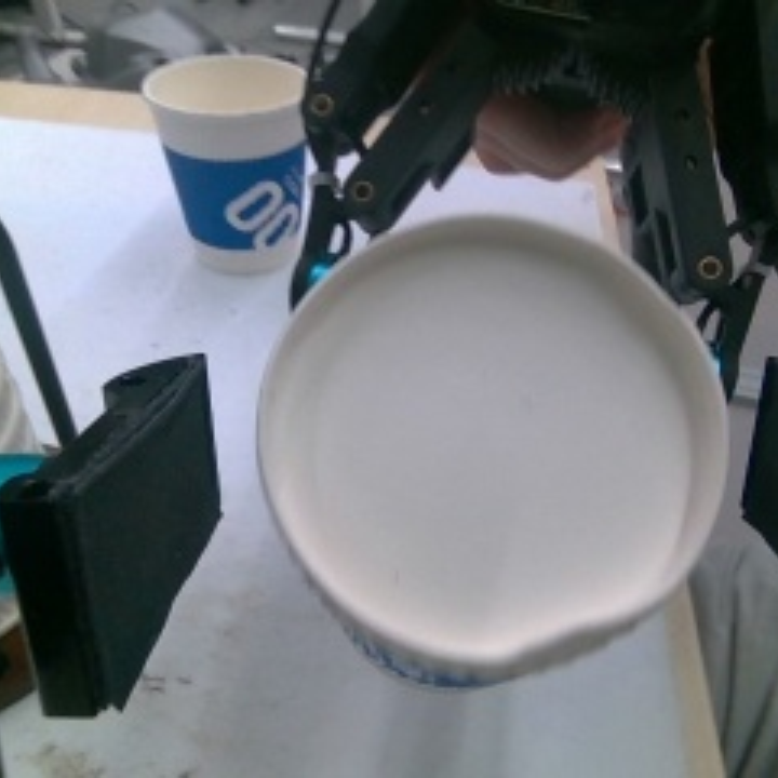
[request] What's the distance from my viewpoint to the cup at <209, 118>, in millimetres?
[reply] 307 mm.
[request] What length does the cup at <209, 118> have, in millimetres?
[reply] 106 mm.
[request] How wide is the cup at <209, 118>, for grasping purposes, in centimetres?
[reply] 6.2 cm.
